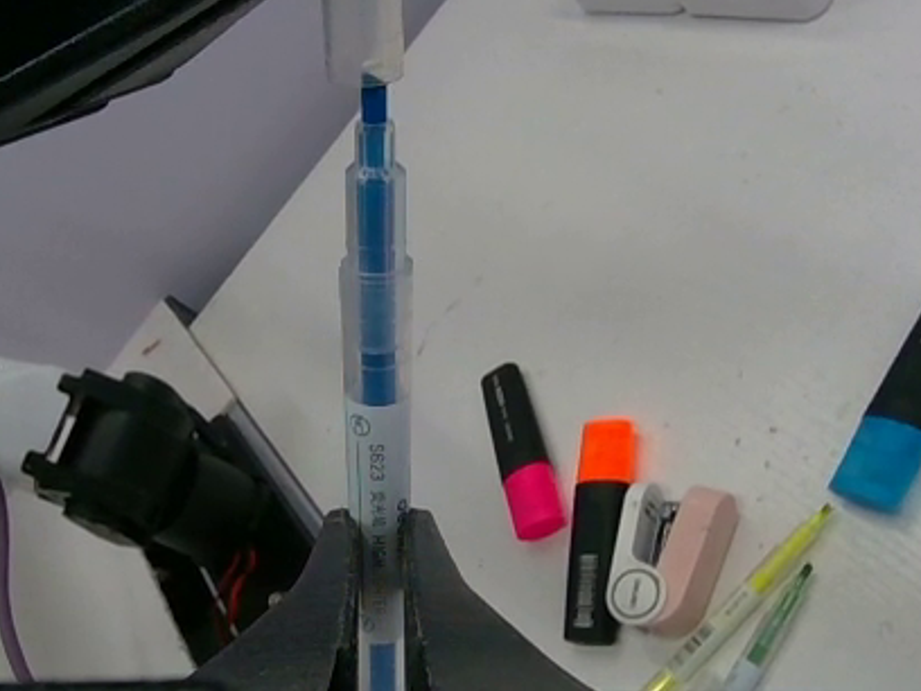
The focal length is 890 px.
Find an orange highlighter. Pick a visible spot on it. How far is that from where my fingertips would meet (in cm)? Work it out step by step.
Where the fingertips would meet: at (386, 513), depth ≈ 14.9 cm
Orange highlighter: at (610, 439), depth ≈ 41.7 cm
Forward = object depth − fingertip depth = 41.7 − 14.9 = 26.8 cm
Right of the fingertips ≈ 10.3 cm
Down from the fingertips ≈ -0.3 cm
Straight-line distance = √(forward² + right² + down²) = √(26.8² + 10.3² + (-0.3)²) = 28.7 cm
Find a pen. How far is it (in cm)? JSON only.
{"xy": [766, 579], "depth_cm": 35.1}
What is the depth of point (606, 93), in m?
0.55
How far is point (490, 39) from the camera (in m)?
0.67
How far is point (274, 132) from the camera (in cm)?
76.8
